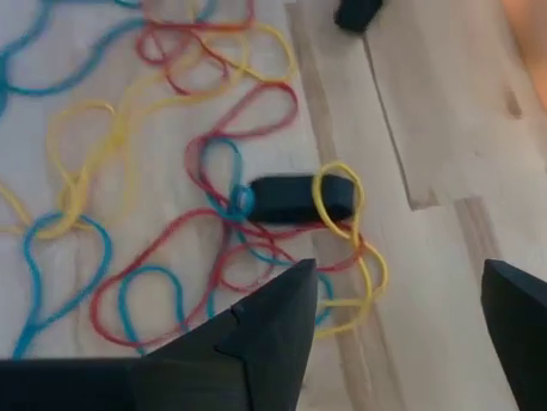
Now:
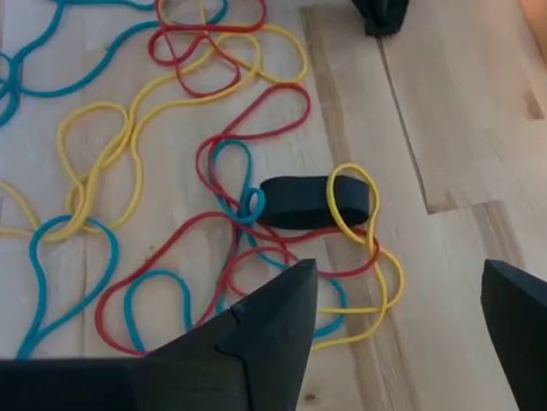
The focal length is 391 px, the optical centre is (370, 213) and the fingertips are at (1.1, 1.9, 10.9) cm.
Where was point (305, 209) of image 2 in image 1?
[292, 206]
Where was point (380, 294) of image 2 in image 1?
[365, 287]
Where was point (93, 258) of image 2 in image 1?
[87, 255]
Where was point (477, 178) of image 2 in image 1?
[458, 175]
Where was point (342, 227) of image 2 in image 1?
[328, 223]
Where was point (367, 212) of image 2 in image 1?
[352, 208]
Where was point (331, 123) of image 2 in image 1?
[317, 121]
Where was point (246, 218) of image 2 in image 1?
[236, 215]
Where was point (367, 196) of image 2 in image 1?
[352, 193]
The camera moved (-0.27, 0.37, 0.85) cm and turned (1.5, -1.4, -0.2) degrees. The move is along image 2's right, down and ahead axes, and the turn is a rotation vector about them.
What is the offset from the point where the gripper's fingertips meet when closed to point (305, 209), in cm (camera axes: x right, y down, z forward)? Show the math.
In image 1: (292, 206)
Lens distortion: small
With the camera's turn undone = (292, 206) rotated by (-1.5, 1.4, 0.2) degrees = (302, 216)
Disparity in y = 216 - 209 = 7 px, too small to triangulate
Estimated depth: about 18.9 cm
Right of the camera = (x - centre x) * depth / focal length = (305 - 370) * 18.9 / 391 = -3.1 cm
Down from the camera = (y - centre y) * depth / focal length = (209 - 213) * 18.9 / 391 = -0.2 cm
From the fingertips = (right, down, depth) - fingertips = (-3.1, -0.2, 18.9) - (1.1, 1.9, 10.9) = (-4.2, -2.1, 8.0) cm
Is that point where the fingertips would close? no
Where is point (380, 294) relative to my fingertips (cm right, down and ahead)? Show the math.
In image 1: (365, 287)
Lens distortion: small
With the camera's turn undone = (365, 287) rotated by (-1.5, 1.4, 0.2) degrees = (374, 298)
Disparity in x = 374 - 380 = -6 px, too small to triangulate
Estimated depth: about 19.5 cm
Right of the camera = (x - centre x) * depth / focal length = (380 - 370) * 19.5 / 391 = 0.5 cm
Down from the camera = (y - centre y) * depth / focal length = (294 - 213) * 19.5 / 391 = 4.0 cm
From the fingertips = (right, down, depth) - fingertips = (0.5, 4.0, 19.5) - (1.1, 1.9, 10.9) = (-0.6, 2.1, 8.6) cm
Is that point where the fingertips would close? no
